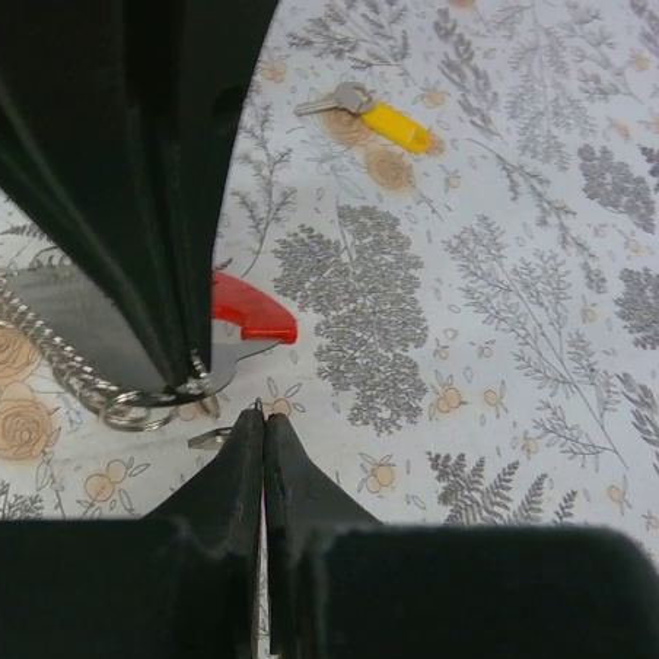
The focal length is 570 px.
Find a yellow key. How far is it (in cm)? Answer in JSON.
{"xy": [384, 120], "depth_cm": 34.5}
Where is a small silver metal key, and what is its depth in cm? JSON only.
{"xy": [352, 95], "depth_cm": 34.6}
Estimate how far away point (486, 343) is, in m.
0.319
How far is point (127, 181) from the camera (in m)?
0.108
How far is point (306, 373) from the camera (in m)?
0.286
